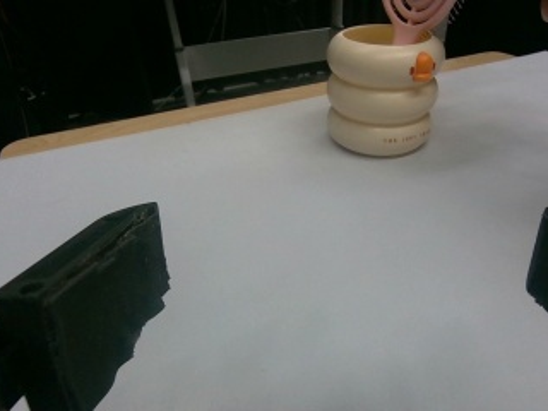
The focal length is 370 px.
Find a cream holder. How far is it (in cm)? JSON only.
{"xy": [382, 84], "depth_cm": 30.7}
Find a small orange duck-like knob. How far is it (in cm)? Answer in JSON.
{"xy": [422, 71], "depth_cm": 29.8}
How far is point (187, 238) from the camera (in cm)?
26.6
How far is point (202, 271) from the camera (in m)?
0.241
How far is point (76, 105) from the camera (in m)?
1.663
